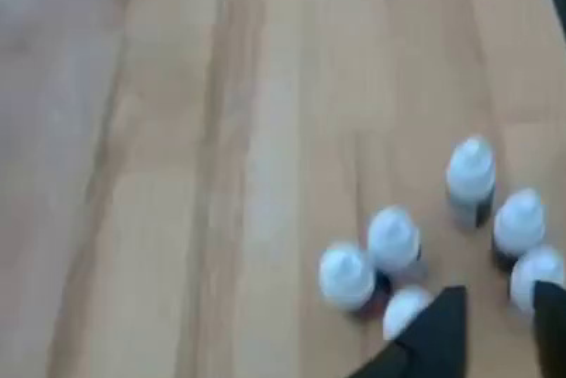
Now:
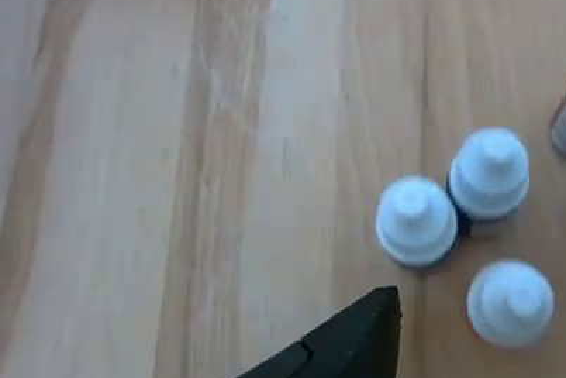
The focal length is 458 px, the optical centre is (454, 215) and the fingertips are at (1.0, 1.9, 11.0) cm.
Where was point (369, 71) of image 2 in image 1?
[320, 185]
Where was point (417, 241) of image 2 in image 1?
[346, 293]
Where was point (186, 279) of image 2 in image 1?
[193, 346]
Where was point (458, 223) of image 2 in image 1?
[376, 278]
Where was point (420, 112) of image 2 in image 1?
[356, 207]
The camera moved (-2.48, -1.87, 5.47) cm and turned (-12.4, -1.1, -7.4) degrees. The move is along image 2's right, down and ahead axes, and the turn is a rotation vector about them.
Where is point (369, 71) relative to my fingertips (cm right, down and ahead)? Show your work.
In image 1: (320, 185)
Lens distortion: small
With the camera's turn undone = (320, 185) rotated by (12.4, 1.1, 7.4) degrees = (336, 66)
Parallax in x = 336 − 369 = -33 px
Pixels from centre = 336 − 454 = -118 px
Depth = (focal length × move right − pixels from centre × move ahead) / parallax = (458 × (-2.48) − (-118) × 5.47) / (-33) = (-1135.84 − (-645.46)) / (-33) = -490.38 / (-33) = 14.9 cm
Right of the camera = (x − centre x) × depth / focal length = (369 − 454) × 14.9 / 458 = -2.8 cm
Down from the camera = (y − centre y) × depth / focal length = (71 − 215) × 14.9 / 458 = -4.7 cm
From the fingertips = (right, down, depth) − fingertips = (-2.8, -4.7, 14.9) − (1.0, 1.9, 11.0) = (-3.8, -6.6, 3.9) cm
Would closing now pinch that exact spot? no
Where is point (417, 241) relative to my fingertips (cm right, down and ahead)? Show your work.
In image 1: (346, 293)
Lens distortion: small
With the camera's turn undone = (346, 293) rotated by (12.4, 1.1, 7.4) degrees = (354, 180)
Parallax in x = 354 − 417 = -63 px
Pixels from centre = 354 − 454 = -100 px
Depth = (focal length × move right − pixels from centre × move ahead) / parallax = (458 × (-2.48) − (-100) × 5.47) / (-63) = (-1135.84 − (-547)) / (-63) = -588.84 / (-63) = 9.3 cm
Right of the camera = (x − centre x) × depth / focal length = (417 − 454) × 9.3 / 458 = -0.8 cm
Down from the camera = (y − centre y) × depth / focal length = (241 − 215) × 9.3 / 458 = 0.5 cm
From the fingertips = (right, down, depth) − fingertips = (-0.8, 0.5, 9.3) − (1.0, 1.9, 11.0) = (-1.8, -1.4, -1.7) cm
Would closing now pinch that exact spot? no
